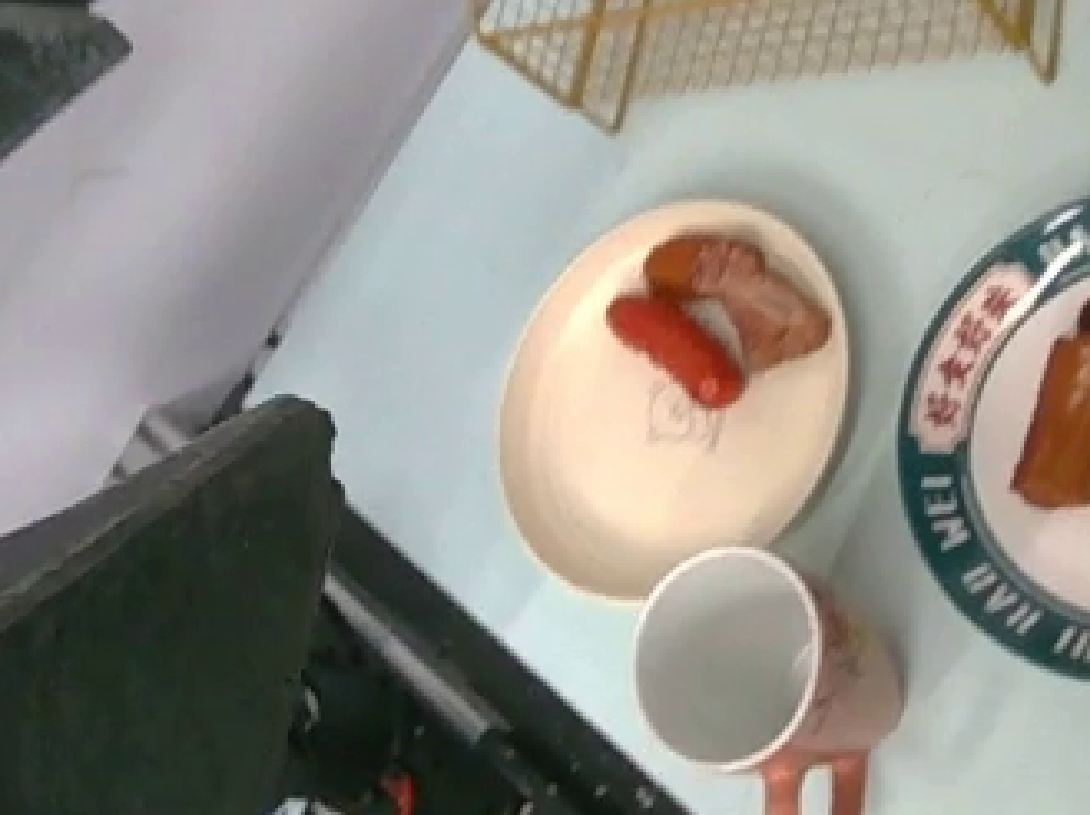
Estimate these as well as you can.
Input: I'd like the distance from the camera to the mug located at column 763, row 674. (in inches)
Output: 21.7 inches
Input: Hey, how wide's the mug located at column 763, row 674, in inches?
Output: 3.0 inches
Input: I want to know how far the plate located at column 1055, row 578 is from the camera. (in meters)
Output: 0.565 meters
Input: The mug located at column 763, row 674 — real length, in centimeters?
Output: 11.7 centimeters
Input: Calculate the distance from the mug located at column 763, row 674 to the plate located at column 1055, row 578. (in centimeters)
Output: 12.1 centimeters
